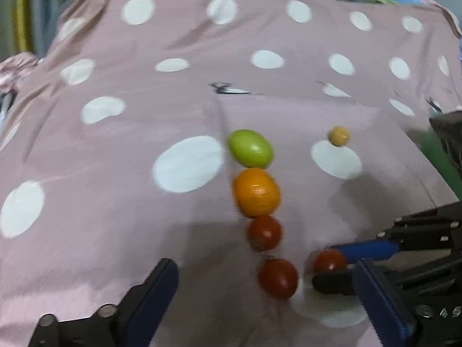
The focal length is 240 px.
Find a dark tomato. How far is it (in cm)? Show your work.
Location: (278, 277)
Opposite edges: (272, 296), (284, 259)
Apparent size = √((284 - 272)² + (296 - 259)²) = 39 px
Physical size ≈ 2.7 cm
Distance = focal length · physical size / apparent size = 240 · 2.7 / 39 = 16.6 cm
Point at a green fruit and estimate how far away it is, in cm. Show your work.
Location: (249, 147)
Opposite edges: (229, 138), (272, 160)
Apparent size = √((272 - 229)² + (160 - 138)²) = 48 px
Physical size ≈ 5.0 cm
Distance = focal length · physical size / apparent size = 240 · 5.0 / 48 = 25.0 cm
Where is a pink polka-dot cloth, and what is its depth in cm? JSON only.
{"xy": [112, 172], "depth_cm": 20.9}
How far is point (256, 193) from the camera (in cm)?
19.2
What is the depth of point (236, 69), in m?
0.434
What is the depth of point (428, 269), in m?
0.108
